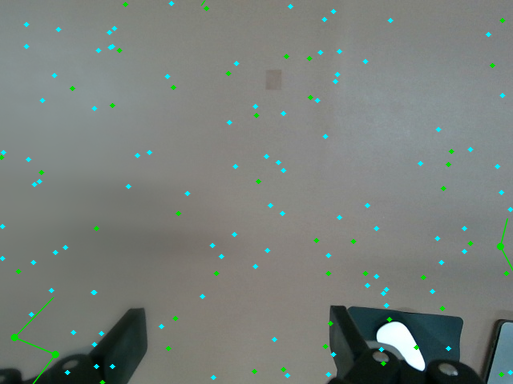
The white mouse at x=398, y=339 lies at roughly 20.4 inches from the camera.
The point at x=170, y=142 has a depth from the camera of 19.1 inches.
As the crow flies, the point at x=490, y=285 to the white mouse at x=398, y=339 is 7.2 inches.
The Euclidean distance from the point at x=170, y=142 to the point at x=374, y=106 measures 12.7 inches.
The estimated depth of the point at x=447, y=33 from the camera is 18.2 inches.
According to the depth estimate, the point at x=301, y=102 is 18.8 inches from the camera.
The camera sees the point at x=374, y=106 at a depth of 18.8 inches.
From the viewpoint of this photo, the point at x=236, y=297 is 20.7 inches away.
